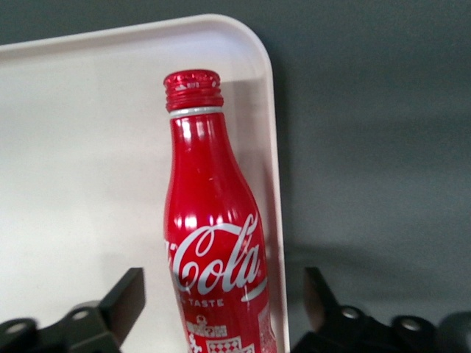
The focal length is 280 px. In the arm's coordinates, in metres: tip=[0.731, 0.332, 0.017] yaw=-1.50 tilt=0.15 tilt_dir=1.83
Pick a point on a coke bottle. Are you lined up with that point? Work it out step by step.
Coke bottle: pixel (213, 243)
Spot straight below the gripper: (221, 274)
Error right in the picture ≈ 0.002 m
Error up in the picture ≈ 0.025 m
Picture right, in the arm's axes = (cos(yaw), sin(yaw)) = (cos(-1.50), sin(-1.50)) = (0.071, -0.997)
Picture up, in the arm's axes = (-sin(yaw), cos(yaw)) = (0.997, 0.071)
Move = error right * picture right + error up * picture up = 0.002 * (0.071, -0.997) + 0.025 * (0.997, 0.071) = (0.025, 0.000) m
Goal = tip + move = (0.731, 0.332) + (0.025, 0.000) = (0.756, 0.332) m
Distance to move = sqrt(0.025^2 + 0.000^2) = 0.025 m
Lined up (within 0.02 m)? 0.025 >= 0.02, so no
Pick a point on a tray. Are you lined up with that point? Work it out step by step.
Tray: pixel (88, 147)
Spot straight below the gripper: (221, 274)
Error right in the picture ≈ -0.093 m
Error up in the picture ≈ 0.069 m
Picture right, in the arm's axes = (cos(yaw), sin(yaw)) = (cos(-1.50), sin(-1.50)) = (0.071, -0.997)
Picture up, in the arm's axes = (-sin(yaw), cos(yaw)) = (0.997, 0.071)
Move = error right * picture right + error up * picture up = -0.093 * (0.071, -0.997) + 0.069 * (0.997, 0.071) = (0.062, 0.098) m
Goal = tip + move = (0.731, 0.332) + (0.062, 0.098) = (0.793, 0.430) m
Distance to move = sqrt(0.062^2 + 0.098^2) = 0.116 m
Lined up (within 0.02 m)? 0.116 >= 0.02, so no
